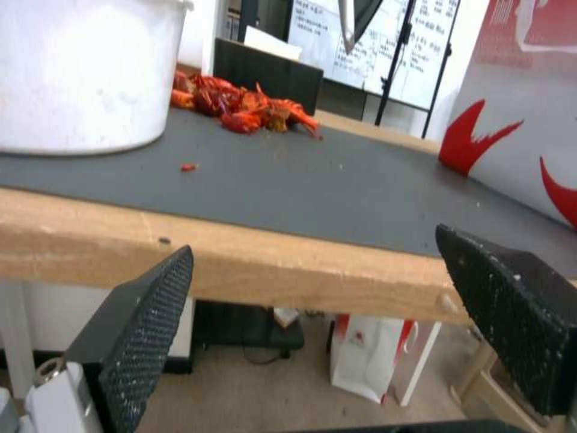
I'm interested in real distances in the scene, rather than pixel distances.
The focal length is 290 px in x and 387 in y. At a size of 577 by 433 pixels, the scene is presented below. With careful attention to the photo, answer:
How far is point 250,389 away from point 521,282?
1075 mm

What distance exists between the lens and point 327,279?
16.5 centimetres

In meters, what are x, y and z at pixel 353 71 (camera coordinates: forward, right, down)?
(2.524, 0.592, -0.964)

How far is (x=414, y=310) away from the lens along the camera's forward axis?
0.595ft

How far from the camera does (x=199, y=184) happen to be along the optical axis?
210mm

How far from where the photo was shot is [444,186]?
0.400 metres

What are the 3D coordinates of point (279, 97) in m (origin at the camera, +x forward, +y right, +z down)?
(0.632, -0.014, -0.197)

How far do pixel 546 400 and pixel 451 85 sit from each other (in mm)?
3244

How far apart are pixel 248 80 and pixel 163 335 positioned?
56.9 centimetres

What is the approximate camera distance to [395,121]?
295.3cm

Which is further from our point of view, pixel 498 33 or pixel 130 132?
pixel 498 33

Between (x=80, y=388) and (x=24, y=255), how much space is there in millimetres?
104

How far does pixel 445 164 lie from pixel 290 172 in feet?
1.323

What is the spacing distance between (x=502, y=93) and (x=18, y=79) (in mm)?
569

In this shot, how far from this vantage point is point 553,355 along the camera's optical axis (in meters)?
0.067

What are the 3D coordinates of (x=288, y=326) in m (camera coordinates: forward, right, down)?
(1.214, 0.014, 0.333)

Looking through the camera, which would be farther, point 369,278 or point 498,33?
point 498,33

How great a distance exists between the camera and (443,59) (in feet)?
8.567

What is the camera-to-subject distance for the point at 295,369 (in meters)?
1.146

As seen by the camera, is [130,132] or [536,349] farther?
[130,132]

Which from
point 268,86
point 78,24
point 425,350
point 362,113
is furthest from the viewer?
point 362,113

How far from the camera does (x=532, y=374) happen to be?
0.073m

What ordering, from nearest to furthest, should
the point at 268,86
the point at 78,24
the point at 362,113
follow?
the point at 78,24
the point at 268,86
the point at 362,113
